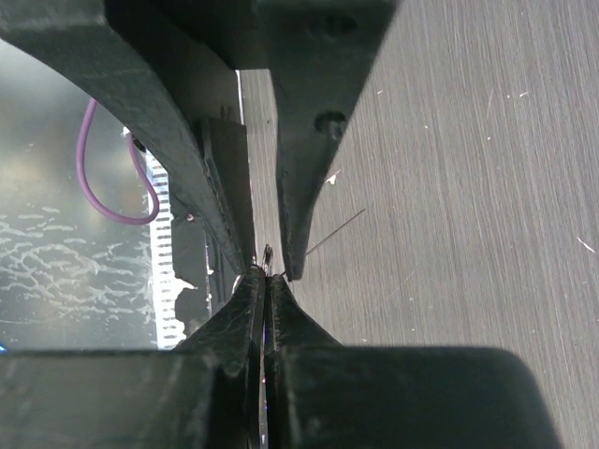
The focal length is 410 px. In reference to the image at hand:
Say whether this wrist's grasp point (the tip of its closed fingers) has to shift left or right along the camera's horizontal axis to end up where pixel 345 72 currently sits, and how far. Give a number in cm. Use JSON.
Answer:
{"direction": "right", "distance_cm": 2.2}

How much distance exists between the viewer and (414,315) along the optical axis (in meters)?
0.47

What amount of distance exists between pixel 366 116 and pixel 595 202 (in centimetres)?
27.6

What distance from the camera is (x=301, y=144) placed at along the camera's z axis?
105 millimetres

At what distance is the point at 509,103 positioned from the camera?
491 mm

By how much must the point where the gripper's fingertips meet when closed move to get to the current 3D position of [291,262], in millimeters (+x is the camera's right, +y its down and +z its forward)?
(10, -6, 0)

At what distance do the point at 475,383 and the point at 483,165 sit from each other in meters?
0.50

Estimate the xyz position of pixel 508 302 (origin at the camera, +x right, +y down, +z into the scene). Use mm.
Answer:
(235, 88, 468)

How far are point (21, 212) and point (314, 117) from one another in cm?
53.9

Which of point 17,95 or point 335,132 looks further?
point 17,95

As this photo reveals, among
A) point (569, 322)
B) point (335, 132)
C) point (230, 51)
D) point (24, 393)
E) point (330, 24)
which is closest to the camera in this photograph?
point (24, 393)

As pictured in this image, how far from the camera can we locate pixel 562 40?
19.53 inches

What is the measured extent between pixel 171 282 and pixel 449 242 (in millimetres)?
331

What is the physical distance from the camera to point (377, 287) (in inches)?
18.70

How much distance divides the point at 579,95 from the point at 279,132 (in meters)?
0.52

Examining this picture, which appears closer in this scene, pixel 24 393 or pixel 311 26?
pixel 24 393

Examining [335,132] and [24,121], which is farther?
[24,121]

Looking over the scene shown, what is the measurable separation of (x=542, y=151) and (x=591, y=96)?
85mm

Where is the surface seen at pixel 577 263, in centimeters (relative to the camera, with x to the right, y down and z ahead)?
(31.0, 4.4, 47.0)

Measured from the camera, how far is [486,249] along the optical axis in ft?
1.56

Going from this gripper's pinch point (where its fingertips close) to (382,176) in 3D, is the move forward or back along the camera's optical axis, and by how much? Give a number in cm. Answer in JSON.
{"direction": "forward", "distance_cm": 33.9}

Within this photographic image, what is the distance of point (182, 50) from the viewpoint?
3.77 inches

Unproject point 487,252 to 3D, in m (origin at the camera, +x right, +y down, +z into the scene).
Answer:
(0.214, 0.032, 0.475)

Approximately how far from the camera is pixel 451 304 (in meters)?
0.47

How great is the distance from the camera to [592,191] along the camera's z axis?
0.48 m

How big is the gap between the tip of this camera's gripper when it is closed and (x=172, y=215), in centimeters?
37.0

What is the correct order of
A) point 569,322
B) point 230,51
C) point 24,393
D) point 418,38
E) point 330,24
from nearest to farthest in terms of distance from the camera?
point 24,393, point 330,24, point 230,51, point 569,322, point 418,38
